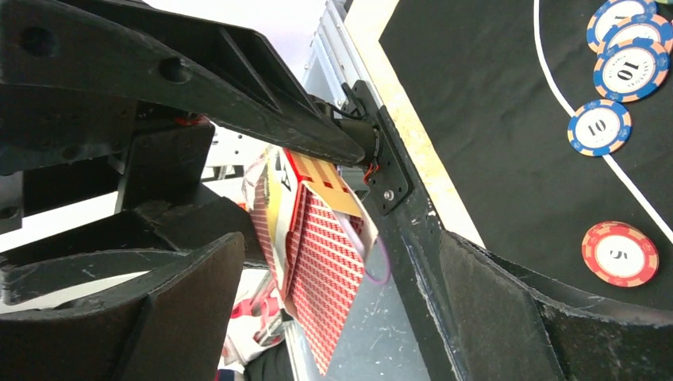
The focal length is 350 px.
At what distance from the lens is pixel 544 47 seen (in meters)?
0.278

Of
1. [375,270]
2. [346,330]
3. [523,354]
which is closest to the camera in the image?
[523,354]

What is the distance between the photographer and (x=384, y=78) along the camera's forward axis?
1.541 ft

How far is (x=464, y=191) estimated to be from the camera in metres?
0.354

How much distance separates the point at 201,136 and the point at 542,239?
269mm

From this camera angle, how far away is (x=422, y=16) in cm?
40.1

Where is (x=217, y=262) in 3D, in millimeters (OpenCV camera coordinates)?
(-42, 22, 114)

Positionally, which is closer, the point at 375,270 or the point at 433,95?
the point at 433,95

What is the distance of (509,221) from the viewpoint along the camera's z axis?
311 mm

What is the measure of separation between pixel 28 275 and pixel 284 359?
32.26 inches

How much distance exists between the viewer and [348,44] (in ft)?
1.793

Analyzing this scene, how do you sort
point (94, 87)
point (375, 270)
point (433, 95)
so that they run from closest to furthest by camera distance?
point (94, 87) < point (433, 95) < point (375, 270)

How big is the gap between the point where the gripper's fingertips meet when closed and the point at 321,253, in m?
0.030

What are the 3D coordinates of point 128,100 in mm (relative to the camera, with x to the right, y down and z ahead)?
(-82, -36, 131)

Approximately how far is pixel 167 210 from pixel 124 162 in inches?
1.29

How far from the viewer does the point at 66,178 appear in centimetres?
14.6

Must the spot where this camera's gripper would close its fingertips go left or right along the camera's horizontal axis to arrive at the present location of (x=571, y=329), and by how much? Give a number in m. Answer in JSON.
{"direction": "right", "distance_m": 0.044}

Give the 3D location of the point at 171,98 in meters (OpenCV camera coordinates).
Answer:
(-0.057, -0.032, 0.113)

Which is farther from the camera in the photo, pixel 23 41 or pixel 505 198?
pixel 505 198

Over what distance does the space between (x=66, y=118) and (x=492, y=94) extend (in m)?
0.320

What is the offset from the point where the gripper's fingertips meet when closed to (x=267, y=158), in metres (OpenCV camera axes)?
(-0.032, -0.043, 0.008)

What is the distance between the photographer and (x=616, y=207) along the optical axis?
237 mm

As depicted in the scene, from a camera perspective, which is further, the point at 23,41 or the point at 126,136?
the point at 126,136

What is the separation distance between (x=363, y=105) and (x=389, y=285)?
25.4cm

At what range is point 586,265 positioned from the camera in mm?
255

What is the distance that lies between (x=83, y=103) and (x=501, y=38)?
32.3 cm

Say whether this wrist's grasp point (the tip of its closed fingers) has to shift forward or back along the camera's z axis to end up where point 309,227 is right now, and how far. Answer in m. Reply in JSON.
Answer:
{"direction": "back", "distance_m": 0.024}
